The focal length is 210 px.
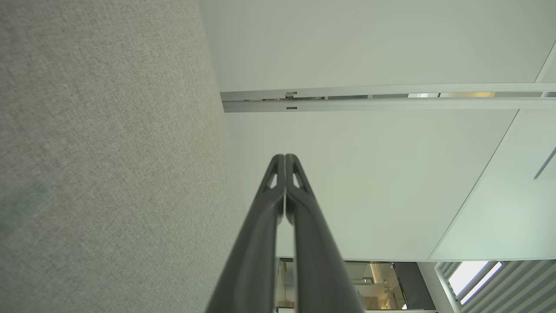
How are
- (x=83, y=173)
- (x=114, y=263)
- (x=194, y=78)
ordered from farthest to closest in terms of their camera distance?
(x=194, y=78) → (x=114, y=263) → (x=83, y=173)

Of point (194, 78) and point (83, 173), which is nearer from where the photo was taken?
point (83, 173)

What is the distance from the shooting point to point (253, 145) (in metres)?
0.782

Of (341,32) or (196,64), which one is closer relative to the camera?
(196,64)

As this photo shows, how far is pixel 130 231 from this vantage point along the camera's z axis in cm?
17.4

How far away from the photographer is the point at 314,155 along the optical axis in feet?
2.527

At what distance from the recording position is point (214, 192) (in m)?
0.340

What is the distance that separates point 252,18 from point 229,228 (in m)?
0.506

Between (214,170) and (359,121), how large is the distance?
0.512m

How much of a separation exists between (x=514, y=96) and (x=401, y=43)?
1.211ft

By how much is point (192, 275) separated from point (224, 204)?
13.1 cm

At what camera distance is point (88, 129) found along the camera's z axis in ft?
0.460

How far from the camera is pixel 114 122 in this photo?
0.525 ft

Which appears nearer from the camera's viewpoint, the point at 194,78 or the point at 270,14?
the point at 194,78

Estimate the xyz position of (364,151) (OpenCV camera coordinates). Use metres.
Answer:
(0.296, 0.010, 0.742)

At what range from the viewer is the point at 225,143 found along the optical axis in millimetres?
406

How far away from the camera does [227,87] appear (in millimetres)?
659

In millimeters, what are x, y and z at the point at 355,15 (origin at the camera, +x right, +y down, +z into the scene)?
(187, -328, 519)

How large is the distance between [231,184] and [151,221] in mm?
224

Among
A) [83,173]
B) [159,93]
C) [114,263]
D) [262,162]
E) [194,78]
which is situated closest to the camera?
[83,173]

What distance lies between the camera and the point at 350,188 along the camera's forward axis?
848 millimetres

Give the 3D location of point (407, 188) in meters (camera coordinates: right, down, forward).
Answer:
(0.500, 0.160, 0.829)

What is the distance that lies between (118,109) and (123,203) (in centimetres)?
7.6
